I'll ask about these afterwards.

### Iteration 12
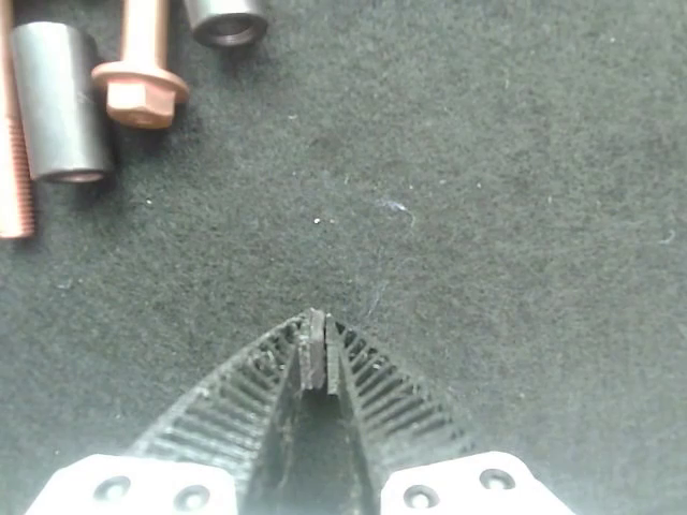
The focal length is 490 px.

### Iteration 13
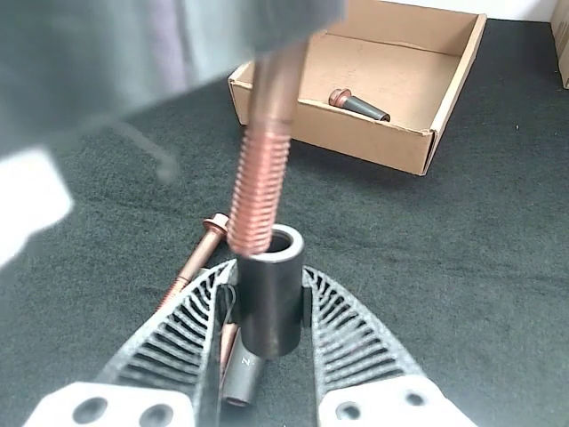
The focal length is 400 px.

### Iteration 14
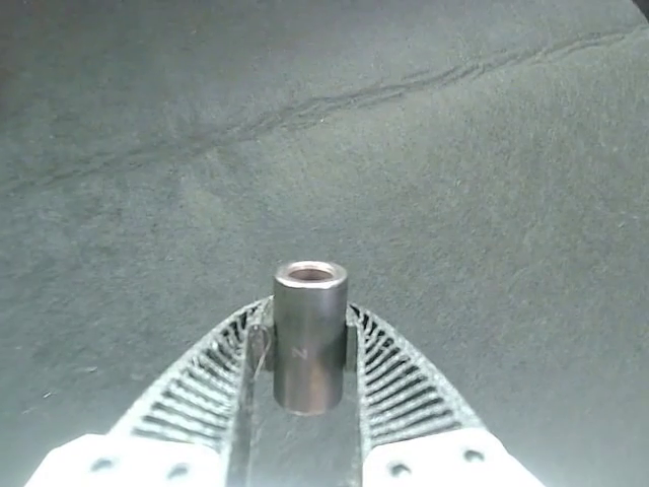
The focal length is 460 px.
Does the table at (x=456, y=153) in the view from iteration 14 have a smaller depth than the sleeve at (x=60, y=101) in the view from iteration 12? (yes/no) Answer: no
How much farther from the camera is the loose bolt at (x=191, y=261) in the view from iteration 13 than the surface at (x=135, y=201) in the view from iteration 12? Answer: 0.106 m
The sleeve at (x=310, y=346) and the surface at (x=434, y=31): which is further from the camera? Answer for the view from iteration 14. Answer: the surface at (x=434, y=31)
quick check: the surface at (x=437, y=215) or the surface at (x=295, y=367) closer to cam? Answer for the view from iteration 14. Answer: the surface at (x=295, y=367)
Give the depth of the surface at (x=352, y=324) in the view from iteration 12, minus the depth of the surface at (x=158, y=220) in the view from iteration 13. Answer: -0.154 m
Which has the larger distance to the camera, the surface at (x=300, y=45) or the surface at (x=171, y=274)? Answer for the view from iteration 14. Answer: the surface at (x=300, y=45)
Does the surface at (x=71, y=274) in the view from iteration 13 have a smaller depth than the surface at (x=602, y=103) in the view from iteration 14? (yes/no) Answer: yes
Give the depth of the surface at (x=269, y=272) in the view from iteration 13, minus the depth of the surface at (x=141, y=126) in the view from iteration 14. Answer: -0.165 m
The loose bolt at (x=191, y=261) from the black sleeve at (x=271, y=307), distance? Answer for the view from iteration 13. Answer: 0.138 m
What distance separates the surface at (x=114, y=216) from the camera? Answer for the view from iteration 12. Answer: 0.139 m
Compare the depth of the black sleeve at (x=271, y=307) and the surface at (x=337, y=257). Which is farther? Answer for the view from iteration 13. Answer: the surface at (x=337, y=257)
